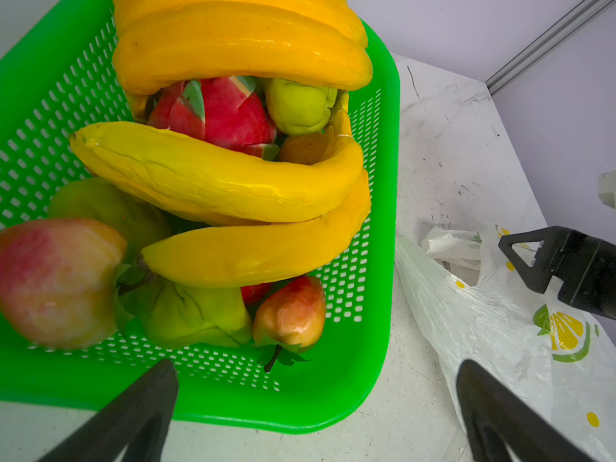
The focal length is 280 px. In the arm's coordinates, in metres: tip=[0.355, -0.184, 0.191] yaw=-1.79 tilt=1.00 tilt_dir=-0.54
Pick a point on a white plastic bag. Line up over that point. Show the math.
White plastic bag: at (540, 344)
Going straight down, the gripper lands at: (246, 373)
Offset right in the image ≈ 0.344 m
Offset up in the image ≈ 0.021 m
Image right, in the arm's axes = (cos(yaw), sin(yaw)) = (cos(-1.79), sin(-1.79)) = (-0.217, -0.976)
Image up, in the arm's axes = (-sin(yaw), cos(yaw)) = (0.976, -0.217)
Move = offset right × image right + offset up × image up = 0.344 × (-0.217, -0.976) + 0.021 × (0.976, -0.217) = (-0.054, -0.340) m
Target = tip + move = (0.355, -0.184) + (-0.054, -0.340) = (0.301, -0.524) m
Distance to move = √((-0.054)² + (-0.340)²) = 0.344 m
Lined up before moving (within 0.02 m)? 0.344 ≥ 0.02, so no
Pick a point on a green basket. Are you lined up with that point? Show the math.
Green basket: at (5, 161)
Going straight down, the gripper lands at: (246, 373)
Offset right in the image ≈ -0.143 m
Offset up in the image ≈ 0.097 m
Image right, in the arm's axes = (cos(yaw), sin(yaw)) = (cos(-1.79), sin(-1.79)) = (-0.217, -0.976)
Image up, in the arm's axes = (-sin(yaw), cos(yaw)) = (0.976, -0.217)
Move = offset right × image right + offset up × image up = -0.143 × (-0.217, -0.976) + 0.097 × (0.976, -0.217) = (0.126, 0.119) m
Target = tip + move = (0.355, -0.184) + (0.126, 0.119) = (0.481, -0.065) m
Distance to move = √(0.126² + 0.119²) = 0.173 m
Lined up (within 0.02 m)? 0.173 ≥ 0.02, so no
